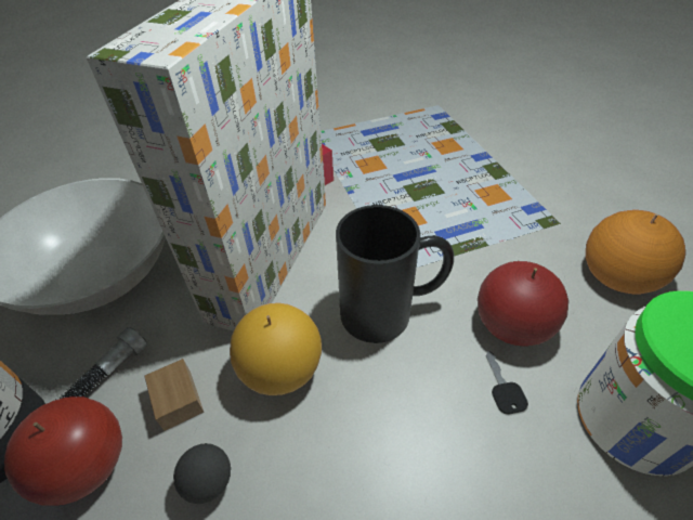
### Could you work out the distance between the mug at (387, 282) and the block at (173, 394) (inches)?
approx. 7.7 in

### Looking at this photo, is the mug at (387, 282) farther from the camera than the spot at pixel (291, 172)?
nope

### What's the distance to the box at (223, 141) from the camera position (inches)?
approx. 12.1 in

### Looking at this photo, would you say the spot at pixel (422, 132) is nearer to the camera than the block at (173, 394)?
nope

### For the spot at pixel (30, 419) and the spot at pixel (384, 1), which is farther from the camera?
the spot at pixel (384, 1)

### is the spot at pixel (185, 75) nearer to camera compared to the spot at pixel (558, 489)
yep

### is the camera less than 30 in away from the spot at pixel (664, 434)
yep

